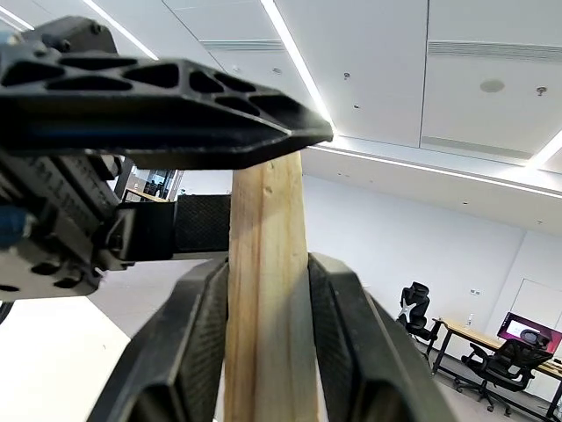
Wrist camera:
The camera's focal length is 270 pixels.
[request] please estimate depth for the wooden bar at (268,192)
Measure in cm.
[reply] 9.3 centimeters
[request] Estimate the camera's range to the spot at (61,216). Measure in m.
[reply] 0.089 meters
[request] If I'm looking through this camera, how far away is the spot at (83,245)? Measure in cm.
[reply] 10.0 centimeters
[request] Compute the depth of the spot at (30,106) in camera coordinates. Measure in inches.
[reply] 2.5 inches
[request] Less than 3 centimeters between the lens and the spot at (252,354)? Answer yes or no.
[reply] no
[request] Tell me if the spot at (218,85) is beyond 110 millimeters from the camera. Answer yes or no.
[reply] no
